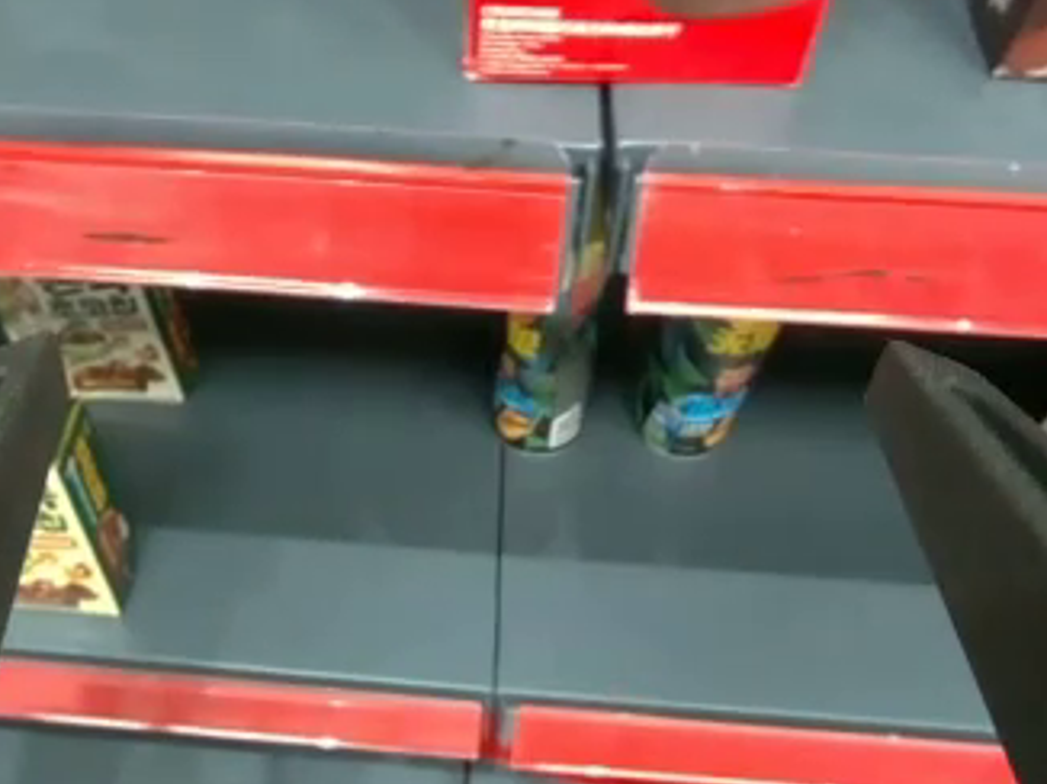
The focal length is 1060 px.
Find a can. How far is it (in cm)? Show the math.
Position in the image: (708, 355)
Endpoints: (650, 355), (743, 400)
Span in the image = √((743 - 650)² + (400 - 355)²) = 103 px
Real span ≈ 6.7 cm
Depth = focal length · real span / span in the image = 1060 · 6.7 / 103 = 69.0 cm
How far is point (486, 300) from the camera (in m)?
0.314
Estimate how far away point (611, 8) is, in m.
0.293
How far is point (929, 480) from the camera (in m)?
0.111
